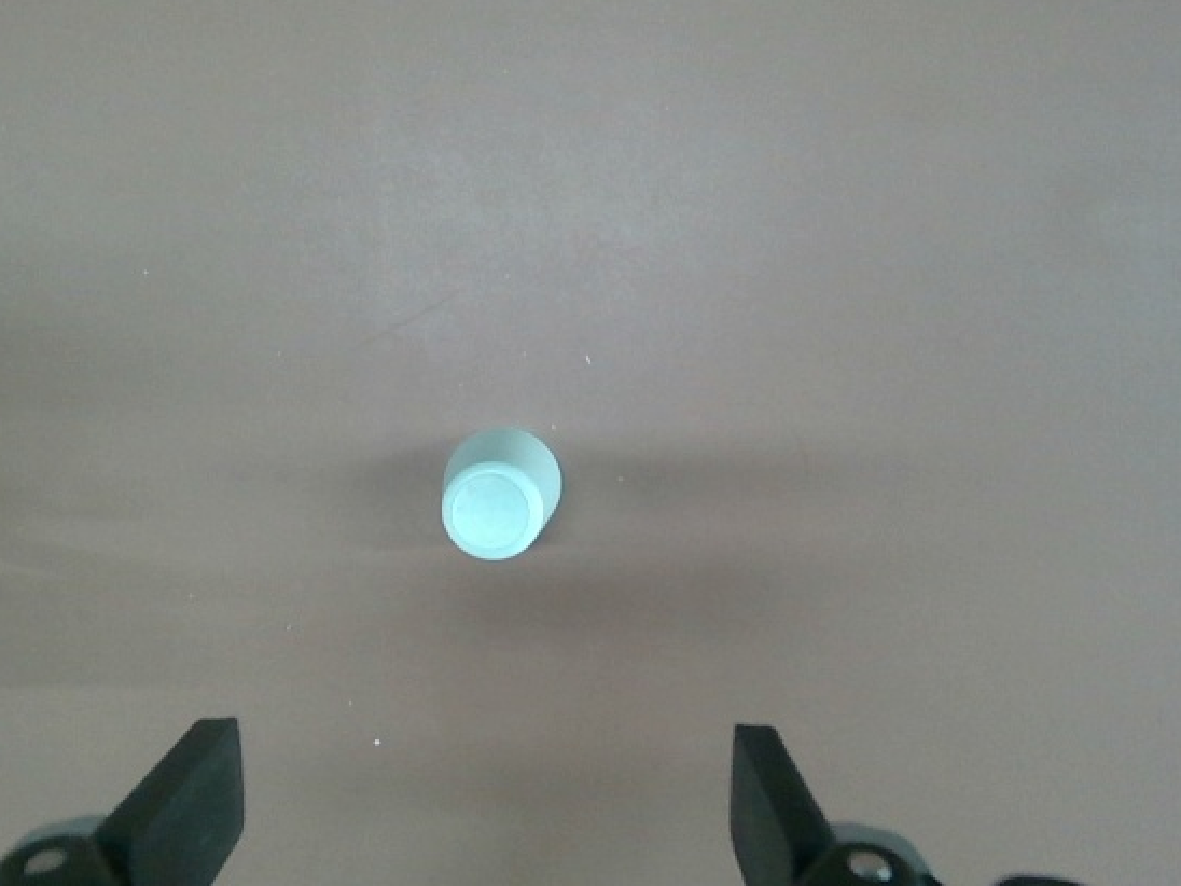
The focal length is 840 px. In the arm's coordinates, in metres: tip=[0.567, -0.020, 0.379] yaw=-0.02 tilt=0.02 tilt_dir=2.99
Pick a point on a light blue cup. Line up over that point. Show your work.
Light blue cup: pixel (505, 481)
Where the gripper would land: (537, 485)
Gap right in the image ≈ -0.017 m
Gap up in the image ≈ 0.004 m
Image right, in the arm's axes = (cos(yaw), sin(yaw)) = (cos(-0.02), sin(-0.02)) = (1.000, -0.020)
Image up, in the arm's axes = (-sin(yaw), cos(yaw)) = (0.020, 1.000)
Move = gap right × image right + gap up × image up = -0.017 × (1.000, -0.020) + 0.004 × (0.020, 1.000) = (-0.017, 0.004) m
Goal = tip + move = (0.567, -0.020) + (-0.017, 0.004) = (0.550, -0.016) m
Length of the move = √((-0.017)² + 0.004²) = 0.017 m
Lined up already (within 0.02 m)? 0.017 < 0.02, so yes
